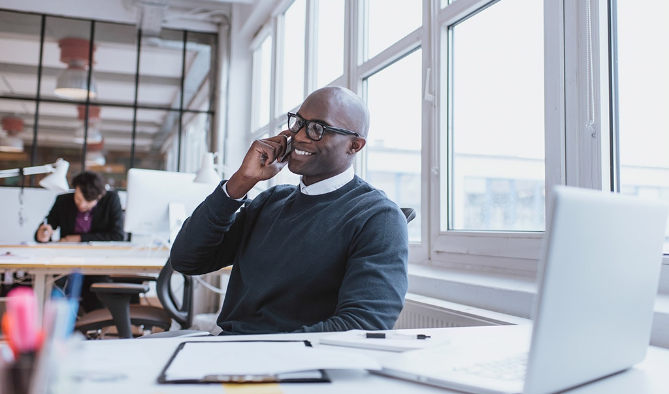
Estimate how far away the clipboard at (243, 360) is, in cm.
76.9
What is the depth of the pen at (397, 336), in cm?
103.3
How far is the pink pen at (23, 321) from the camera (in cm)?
49.1
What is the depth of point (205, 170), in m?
3.29
